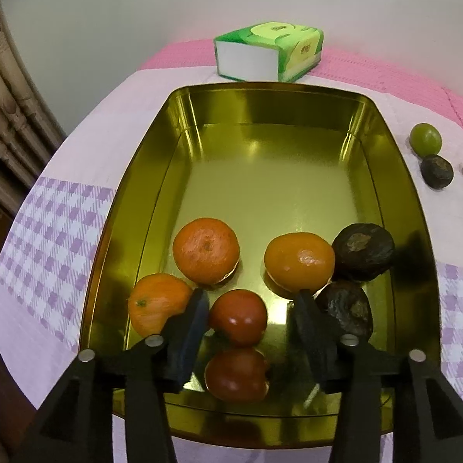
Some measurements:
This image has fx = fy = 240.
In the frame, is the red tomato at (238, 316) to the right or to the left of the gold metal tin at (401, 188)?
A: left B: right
A
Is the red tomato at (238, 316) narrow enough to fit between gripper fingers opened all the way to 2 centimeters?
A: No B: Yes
A
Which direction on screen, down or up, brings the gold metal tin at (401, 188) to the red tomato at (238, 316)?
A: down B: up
A
